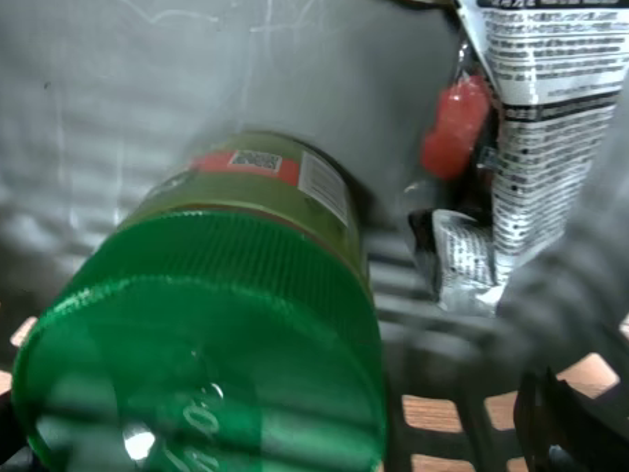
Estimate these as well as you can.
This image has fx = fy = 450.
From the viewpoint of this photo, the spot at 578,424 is 7.6 cm away.
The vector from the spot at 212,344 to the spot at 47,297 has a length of 12.1 cm.
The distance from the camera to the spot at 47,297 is 15.4 cm.
